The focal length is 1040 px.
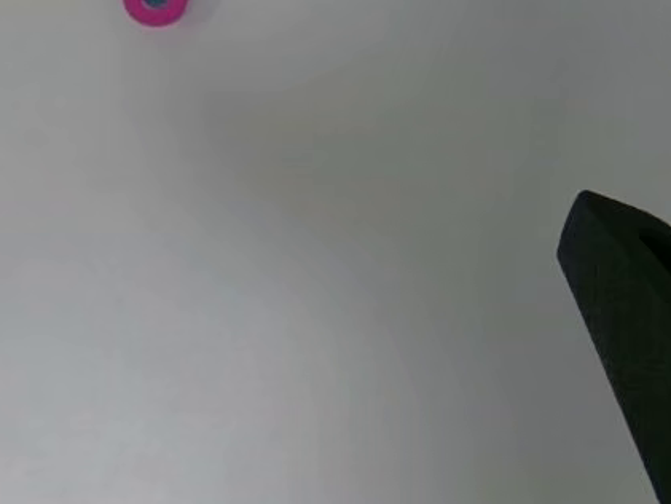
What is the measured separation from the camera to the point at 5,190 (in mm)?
315

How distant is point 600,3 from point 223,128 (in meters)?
0.115

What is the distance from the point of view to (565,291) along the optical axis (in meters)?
0.328

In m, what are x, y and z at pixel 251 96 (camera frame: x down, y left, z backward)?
(-0.047, 0.027, -0.322)

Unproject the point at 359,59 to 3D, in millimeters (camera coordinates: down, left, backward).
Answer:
(-58, -5, -325)

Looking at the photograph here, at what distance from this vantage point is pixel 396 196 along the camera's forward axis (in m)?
0.325

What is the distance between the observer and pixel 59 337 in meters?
0.315

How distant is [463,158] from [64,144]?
120mm

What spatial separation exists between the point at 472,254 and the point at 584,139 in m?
0.046

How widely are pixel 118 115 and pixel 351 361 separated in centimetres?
10.4

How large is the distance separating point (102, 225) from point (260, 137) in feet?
0.182

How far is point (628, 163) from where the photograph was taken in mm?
330

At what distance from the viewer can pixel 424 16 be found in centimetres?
32.7

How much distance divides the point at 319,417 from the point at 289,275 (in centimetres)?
4.4

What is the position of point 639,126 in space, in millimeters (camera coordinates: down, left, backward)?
(-36, -85, -331)

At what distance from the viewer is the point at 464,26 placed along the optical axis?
1.076 ft

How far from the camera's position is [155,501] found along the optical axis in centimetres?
31.6

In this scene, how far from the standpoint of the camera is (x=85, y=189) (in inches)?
12.49
